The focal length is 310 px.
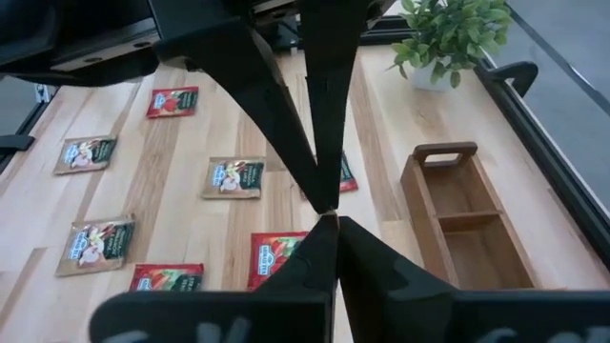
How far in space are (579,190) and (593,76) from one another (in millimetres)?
2116

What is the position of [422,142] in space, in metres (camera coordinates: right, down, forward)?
(0.164, -0.044, 0.436)

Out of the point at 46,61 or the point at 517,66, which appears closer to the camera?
the point at 46,61

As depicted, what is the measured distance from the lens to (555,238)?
1.126 feet

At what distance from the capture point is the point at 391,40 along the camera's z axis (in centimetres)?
58.9

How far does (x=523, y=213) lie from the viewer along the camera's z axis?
0.36 metres

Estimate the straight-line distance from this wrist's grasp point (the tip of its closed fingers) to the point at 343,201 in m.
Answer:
0.27

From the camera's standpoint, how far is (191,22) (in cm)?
9.0

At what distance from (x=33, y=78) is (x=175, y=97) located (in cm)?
42.4

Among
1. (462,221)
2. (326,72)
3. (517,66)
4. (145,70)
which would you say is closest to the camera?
(326,72)

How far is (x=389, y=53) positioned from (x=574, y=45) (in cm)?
228.4

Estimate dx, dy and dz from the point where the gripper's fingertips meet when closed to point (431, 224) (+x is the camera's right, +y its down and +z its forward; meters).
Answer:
(0.112, 0.032, 0.195)

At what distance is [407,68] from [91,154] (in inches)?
20.19

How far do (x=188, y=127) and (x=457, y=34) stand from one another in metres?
0.40

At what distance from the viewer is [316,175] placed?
115 millimetres

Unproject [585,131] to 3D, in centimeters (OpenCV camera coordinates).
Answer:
(144.0, -21.9, 157.9)

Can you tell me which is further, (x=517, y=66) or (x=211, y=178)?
(x=517, y=66)

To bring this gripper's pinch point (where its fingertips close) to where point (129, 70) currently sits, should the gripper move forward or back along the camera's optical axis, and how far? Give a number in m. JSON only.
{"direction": "forward", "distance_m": 0.029}

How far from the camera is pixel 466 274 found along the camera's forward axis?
314mm

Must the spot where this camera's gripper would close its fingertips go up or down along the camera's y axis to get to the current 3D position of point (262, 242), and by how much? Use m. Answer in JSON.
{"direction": "down", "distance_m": 0.058}

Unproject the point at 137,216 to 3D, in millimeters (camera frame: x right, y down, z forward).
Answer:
(-205, 52, 373)

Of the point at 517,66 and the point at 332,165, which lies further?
the point at 517,66

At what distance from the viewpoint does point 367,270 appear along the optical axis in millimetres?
68

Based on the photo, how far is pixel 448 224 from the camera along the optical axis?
324 millimetres

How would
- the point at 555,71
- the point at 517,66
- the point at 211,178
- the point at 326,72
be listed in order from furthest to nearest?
the point at 555,71
the point at 517,66
the point at 211,178
the point at 326,72

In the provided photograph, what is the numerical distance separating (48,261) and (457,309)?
1.440 ft

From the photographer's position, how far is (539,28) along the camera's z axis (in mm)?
2183
